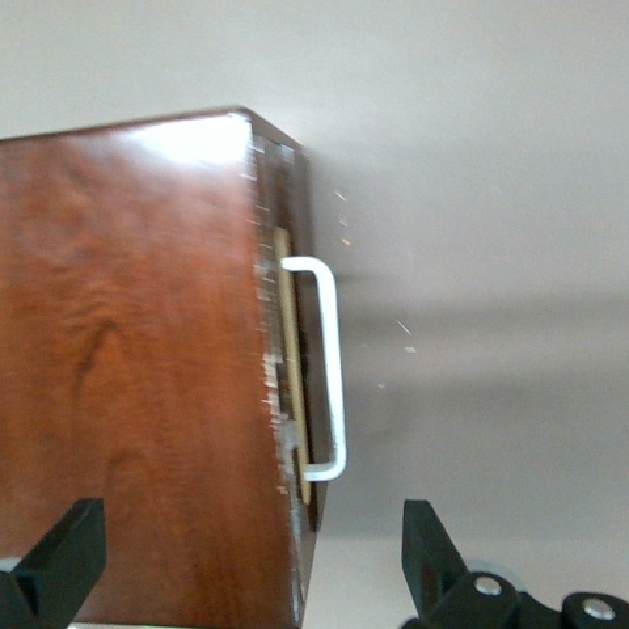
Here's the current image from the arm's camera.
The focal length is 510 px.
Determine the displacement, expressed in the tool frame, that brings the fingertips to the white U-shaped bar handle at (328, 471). 4.0 cm right / 6.7 cm down / 20.4 cm forward
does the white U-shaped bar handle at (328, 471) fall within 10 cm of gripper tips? no
